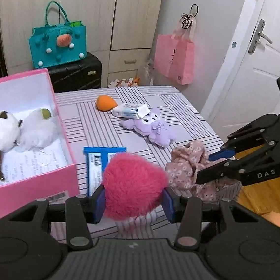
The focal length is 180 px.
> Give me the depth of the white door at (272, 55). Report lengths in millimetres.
796 mm
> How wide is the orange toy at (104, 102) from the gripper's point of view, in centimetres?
5.3 cm
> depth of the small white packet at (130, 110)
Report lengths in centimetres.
40.0 cm
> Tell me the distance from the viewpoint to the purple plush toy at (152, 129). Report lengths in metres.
0.390 m
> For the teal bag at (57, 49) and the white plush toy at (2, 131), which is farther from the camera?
the teal bag
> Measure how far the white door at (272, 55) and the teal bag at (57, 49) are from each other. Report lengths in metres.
1.266 m
